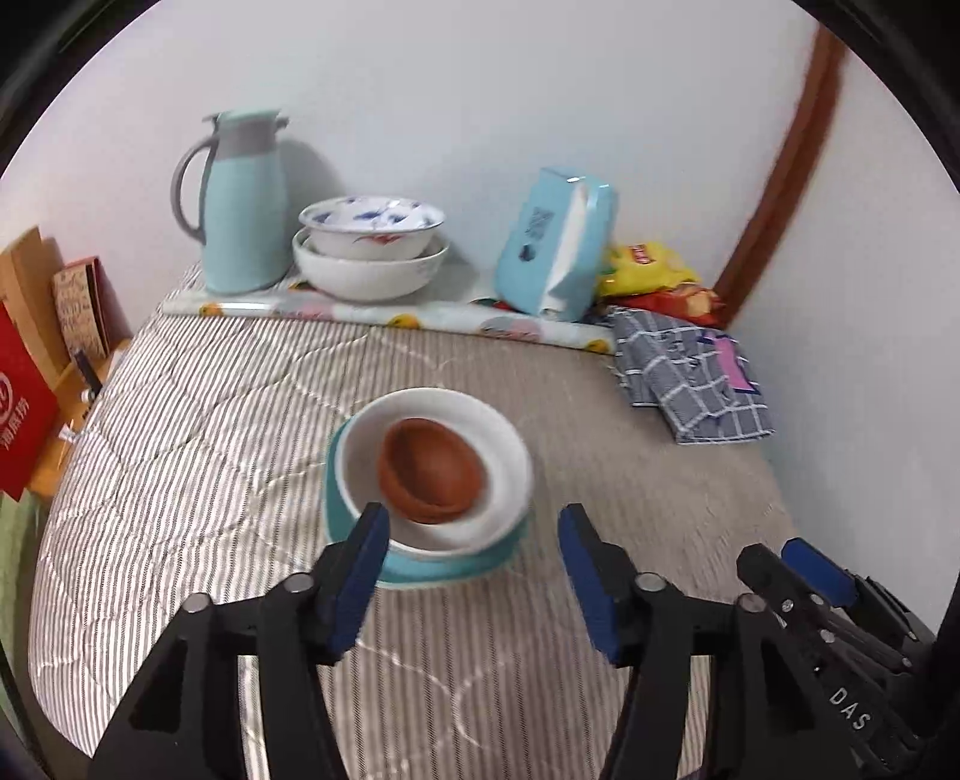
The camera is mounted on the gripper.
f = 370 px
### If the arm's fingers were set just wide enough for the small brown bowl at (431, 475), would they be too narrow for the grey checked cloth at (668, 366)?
yes

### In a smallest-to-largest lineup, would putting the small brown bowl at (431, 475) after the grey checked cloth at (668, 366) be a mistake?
yes

